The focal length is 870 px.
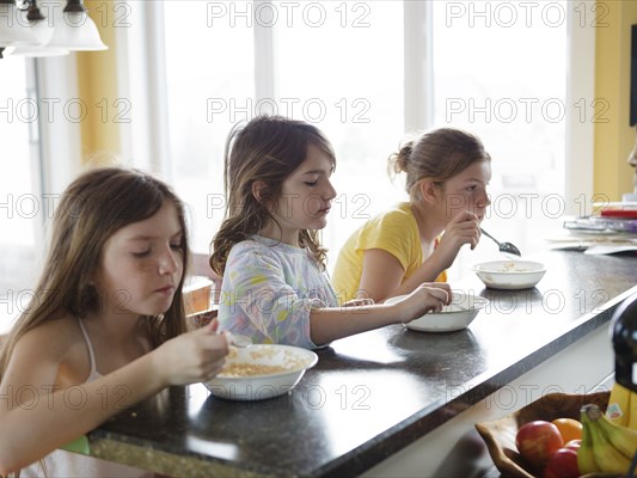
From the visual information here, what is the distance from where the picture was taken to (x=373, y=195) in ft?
15.2

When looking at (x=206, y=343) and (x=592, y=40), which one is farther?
(x=592, y=40)

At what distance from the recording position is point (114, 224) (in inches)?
57.3

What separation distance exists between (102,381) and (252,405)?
0.22m

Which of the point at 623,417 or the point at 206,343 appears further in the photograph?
the point at 623,417

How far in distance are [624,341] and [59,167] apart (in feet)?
15.4

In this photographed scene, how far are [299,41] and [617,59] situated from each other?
1777 millimetres

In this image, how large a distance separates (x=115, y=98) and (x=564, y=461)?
433 centimetres

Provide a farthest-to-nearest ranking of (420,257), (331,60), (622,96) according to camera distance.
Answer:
(331,60) > (622,96) > (420,257)

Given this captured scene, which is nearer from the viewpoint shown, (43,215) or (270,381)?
(270,381)

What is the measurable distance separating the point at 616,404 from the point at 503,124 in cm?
289

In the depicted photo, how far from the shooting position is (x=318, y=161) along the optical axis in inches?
71.8

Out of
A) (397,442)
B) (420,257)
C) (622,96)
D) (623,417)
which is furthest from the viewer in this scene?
(622,96)

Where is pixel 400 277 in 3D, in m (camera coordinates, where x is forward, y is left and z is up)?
(2.26, -0.21, -0.10)

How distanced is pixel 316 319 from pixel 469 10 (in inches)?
116

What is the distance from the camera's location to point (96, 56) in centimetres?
518

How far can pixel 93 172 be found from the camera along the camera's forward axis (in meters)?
1.55

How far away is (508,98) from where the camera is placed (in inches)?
162

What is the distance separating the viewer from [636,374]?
0.90m

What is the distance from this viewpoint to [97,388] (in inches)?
48.1

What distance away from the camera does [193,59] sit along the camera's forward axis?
5094 millimetres

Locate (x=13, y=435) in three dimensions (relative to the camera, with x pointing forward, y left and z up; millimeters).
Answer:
(1202, 418, -270)

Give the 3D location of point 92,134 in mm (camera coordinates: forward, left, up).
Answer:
(5301, 1367, 633)
